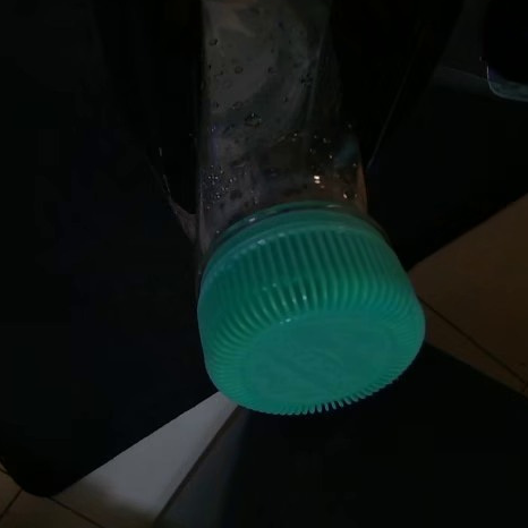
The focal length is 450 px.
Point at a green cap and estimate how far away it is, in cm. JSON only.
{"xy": [313, 323], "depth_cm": 6.4}
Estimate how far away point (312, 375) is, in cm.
7.0
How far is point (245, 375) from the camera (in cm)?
6.9
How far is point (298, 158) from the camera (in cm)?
6.9
